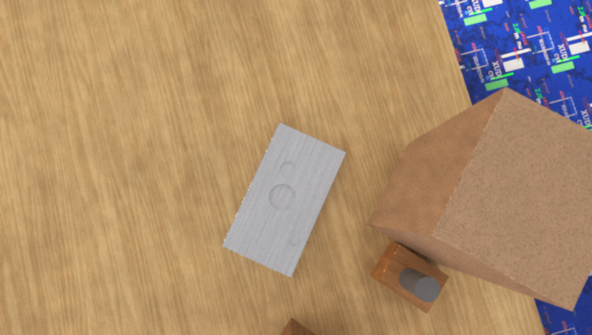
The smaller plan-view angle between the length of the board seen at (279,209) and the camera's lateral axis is 66°.
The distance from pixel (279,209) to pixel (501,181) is 26.6 centimeters.
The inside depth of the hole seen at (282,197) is 0.7 centimeters.
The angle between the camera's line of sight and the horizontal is 84°.
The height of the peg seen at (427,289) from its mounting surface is 5.8 centimeters.
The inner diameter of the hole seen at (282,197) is 3.0 centimeters.
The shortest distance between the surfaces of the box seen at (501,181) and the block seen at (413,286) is 0.4 centimeters.
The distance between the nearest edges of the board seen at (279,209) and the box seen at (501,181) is 5.5 centimeters.
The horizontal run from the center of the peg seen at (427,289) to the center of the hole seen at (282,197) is 16.0 centimeters.
